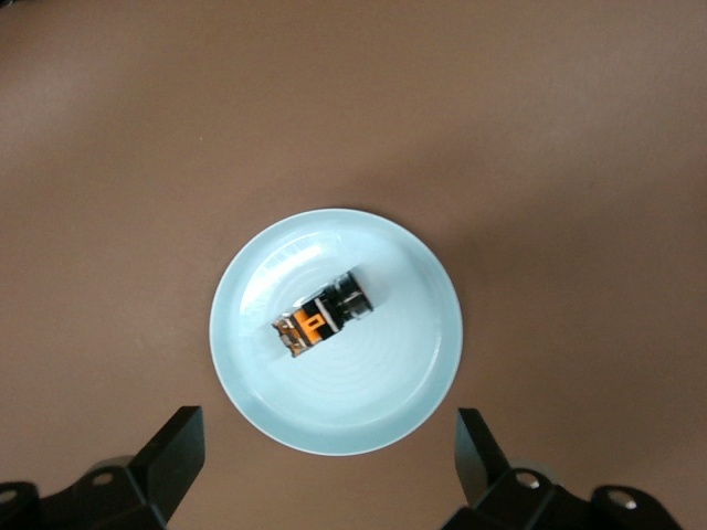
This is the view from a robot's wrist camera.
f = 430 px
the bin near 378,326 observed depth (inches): no bin visible
pale blue plate pixel: 409,377
range to the surface at 595,202 (inches): 12.6
